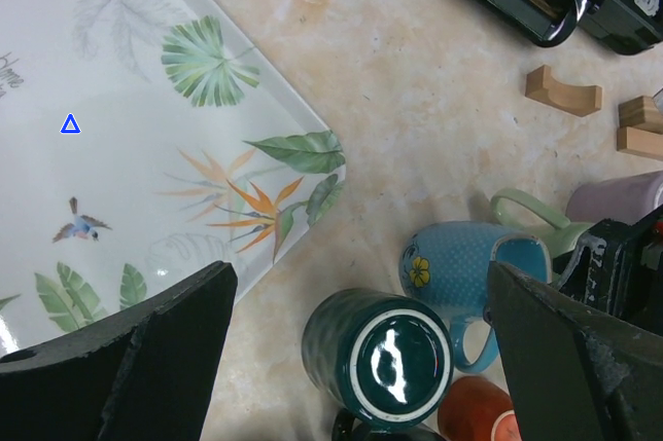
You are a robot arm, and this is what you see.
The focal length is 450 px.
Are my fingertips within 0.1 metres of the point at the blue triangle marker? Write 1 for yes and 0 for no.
0
